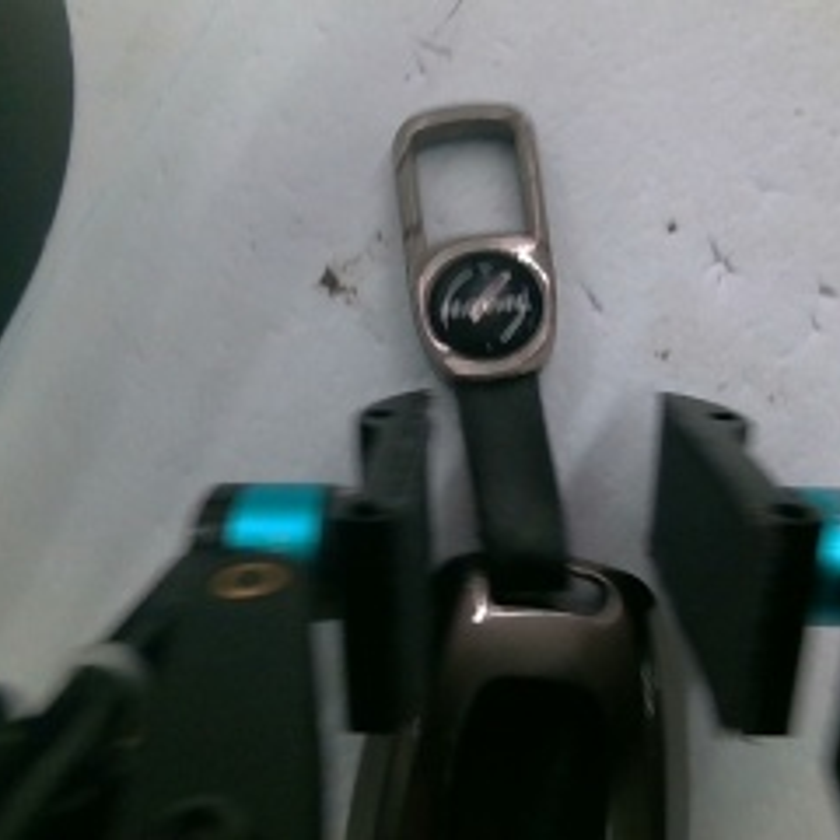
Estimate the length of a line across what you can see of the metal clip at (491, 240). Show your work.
Physical size ≈ 2.0 cm
Edge pixels: (408, 252), (543, 233)
Size in the image = √((543 − 408)² + (252 − 233)²) = 136 px
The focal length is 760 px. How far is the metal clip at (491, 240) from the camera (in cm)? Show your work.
Depth = focal length × physical size / size in the image = 760 × 2.0 / 136 = 11.2 cm
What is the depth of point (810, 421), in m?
0.112
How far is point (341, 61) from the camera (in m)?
0.121
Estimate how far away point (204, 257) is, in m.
0.116
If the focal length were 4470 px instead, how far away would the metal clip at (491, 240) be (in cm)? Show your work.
Depth = focal length × physical size / size in the image = 4470 × 2.0 / 136 = 65.7 cm
